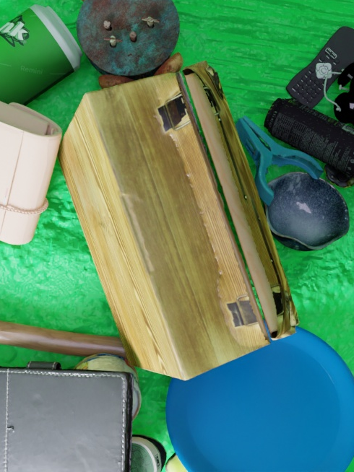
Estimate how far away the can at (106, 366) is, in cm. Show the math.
Edge pixels: (81, 360), (138, 411)
Real size: about 9.0 cm
Size in pixels = sqrt((138 - 81)^2 + (411 - 360)^2) = 76 px
Focal length: about 660 px
Distance = focal length * real size / size in pixels = 660 * 9.0 / 76 = 78.2 cm
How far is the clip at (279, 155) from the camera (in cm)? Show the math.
Edge pixels: (235, 122), (273, 195)
Real size: about 10.0 cm
Size in pixels = sqrt((273 - 235)^2 + (195 - 122)^2) = 82 px
Distance = focal length * real size / size in pixels = 660 * 10.0 / 82 = 80.5 cm
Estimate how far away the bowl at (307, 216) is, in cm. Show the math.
Edge pixels: (265, 212), (348, 212)
Real size: about 10.1 cm
Size in pixels = 348 - 265 = 83 px
Distance = focal length * real size / size in pixels = 660 * 10.1 / 83 = 80.3 cm
